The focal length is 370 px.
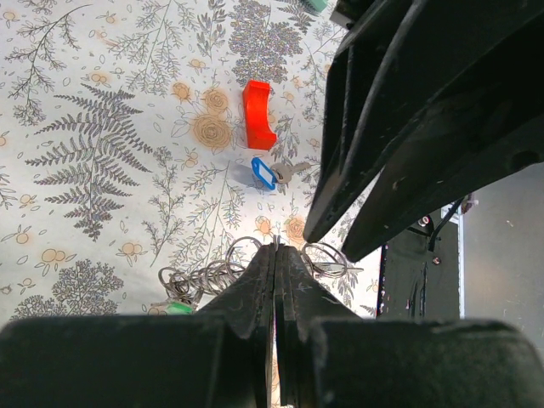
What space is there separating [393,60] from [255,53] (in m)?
0.41

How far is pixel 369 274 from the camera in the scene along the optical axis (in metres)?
0.42

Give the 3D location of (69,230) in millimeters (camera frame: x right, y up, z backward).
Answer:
(-171, -23, -314)

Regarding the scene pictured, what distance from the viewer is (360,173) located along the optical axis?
0.404 ft

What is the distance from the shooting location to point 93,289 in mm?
305

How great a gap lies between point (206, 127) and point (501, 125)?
13.21 inches

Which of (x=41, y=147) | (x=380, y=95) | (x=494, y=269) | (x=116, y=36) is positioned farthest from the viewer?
(x=494, y=269)

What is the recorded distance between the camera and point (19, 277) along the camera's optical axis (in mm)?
288

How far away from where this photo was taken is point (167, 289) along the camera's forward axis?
32.7cm

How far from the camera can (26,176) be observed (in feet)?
1.03

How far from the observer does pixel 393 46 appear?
0.305 ft

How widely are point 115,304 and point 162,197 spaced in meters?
0.10

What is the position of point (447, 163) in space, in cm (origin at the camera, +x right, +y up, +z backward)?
(5.7, 1.3, -11.6)

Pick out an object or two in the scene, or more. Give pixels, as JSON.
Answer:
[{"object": "keyring", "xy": [208, 274]}, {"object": "green tag", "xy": [176, 308]}]

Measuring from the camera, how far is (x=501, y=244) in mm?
527

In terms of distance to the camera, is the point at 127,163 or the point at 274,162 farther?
the point at 274,162

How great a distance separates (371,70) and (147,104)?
0.30 metres

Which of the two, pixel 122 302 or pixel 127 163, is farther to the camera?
pixel 127 163
